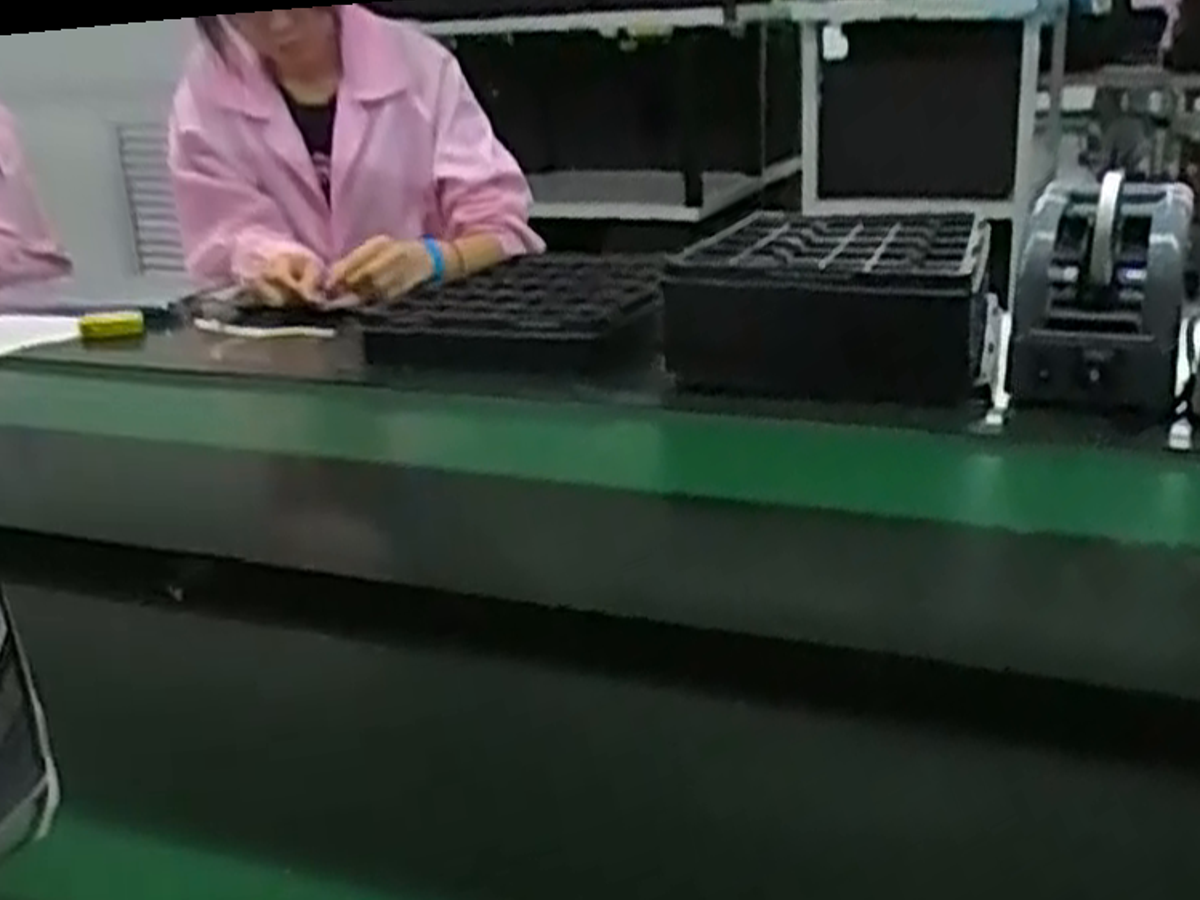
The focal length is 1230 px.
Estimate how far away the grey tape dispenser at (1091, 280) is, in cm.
90.5
